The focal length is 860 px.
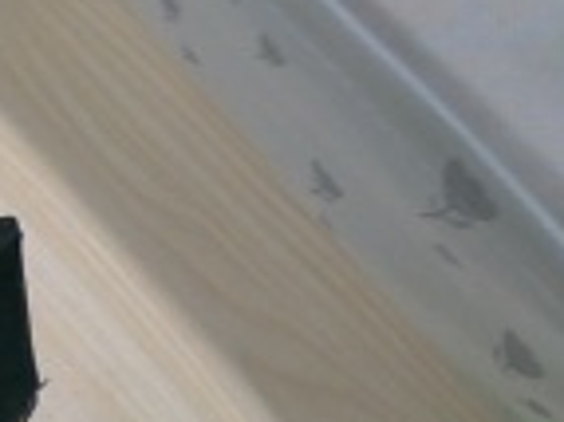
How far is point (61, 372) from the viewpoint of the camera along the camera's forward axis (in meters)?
0.390

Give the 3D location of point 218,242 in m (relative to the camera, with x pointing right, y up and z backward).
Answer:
(-0.028, -0.014, -0.401)

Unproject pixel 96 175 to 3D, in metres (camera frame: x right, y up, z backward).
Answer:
(-0.086, 0.017, -0.413)

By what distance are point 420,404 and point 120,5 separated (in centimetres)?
24.2

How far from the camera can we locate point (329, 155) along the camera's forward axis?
305 millimetres

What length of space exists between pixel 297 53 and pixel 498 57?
0.192 metres

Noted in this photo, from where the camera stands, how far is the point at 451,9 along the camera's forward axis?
16.57 inches

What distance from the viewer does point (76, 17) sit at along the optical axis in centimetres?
43.5

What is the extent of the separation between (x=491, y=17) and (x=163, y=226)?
7.47 inches

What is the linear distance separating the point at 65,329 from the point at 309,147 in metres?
0.152

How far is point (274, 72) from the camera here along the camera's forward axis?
29.1 centimetres

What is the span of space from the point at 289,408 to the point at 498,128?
0.163 metres

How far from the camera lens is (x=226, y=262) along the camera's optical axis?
1.305 feet

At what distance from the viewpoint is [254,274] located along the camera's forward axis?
39.6 cm

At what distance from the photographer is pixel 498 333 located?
265 millimetres

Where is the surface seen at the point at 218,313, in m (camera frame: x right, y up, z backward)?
(-0.028, -0.046, -0.392)

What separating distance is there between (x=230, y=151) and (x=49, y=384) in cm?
13.3

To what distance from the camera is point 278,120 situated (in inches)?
13.15
